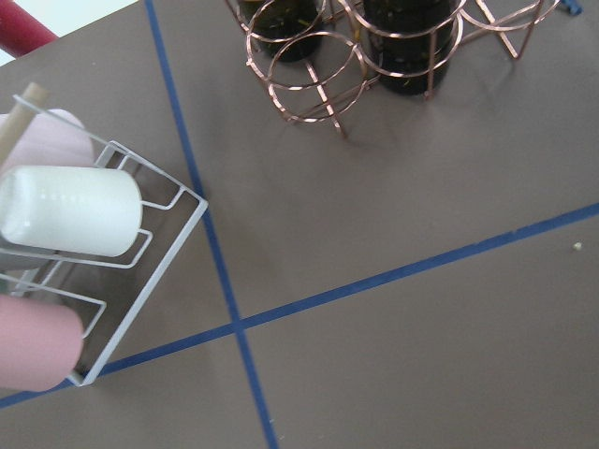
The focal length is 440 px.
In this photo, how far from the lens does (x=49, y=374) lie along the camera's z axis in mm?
356

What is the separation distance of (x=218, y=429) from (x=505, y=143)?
372 millimetres

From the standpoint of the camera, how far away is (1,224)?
0.314 metres

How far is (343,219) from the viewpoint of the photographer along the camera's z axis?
41.2cm

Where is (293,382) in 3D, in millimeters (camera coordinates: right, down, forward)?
(-6, 143, 401)

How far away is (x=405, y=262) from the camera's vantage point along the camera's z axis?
393mm

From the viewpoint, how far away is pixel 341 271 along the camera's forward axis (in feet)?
1.330

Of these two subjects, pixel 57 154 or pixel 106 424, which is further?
pixel 106 424

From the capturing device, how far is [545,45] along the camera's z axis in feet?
1.280

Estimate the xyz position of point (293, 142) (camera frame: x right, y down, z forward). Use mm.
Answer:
(-7, -85, 436)

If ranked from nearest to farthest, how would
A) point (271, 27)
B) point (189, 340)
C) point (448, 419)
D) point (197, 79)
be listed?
1. point (448, 419)
2. point (271, 27)
3. point (189, 340)
4. point (197, 79)

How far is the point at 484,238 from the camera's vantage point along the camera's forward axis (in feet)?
1.244

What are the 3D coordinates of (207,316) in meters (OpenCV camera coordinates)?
(-0.092, 0.089, 0.431)

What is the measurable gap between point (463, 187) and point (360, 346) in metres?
0.170

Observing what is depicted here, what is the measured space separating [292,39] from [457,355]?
1.059 feet

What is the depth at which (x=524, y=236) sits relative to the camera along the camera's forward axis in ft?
1.219

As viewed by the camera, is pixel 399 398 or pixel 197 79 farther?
pixel 197 79

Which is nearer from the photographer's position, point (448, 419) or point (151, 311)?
point (448, 419)

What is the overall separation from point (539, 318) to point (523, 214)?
0.088 meters

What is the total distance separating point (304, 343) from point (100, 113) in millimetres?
347

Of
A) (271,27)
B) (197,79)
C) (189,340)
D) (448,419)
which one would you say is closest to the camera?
(448,419)

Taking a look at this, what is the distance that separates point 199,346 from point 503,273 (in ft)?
0.945

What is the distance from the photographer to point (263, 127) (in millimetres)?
447
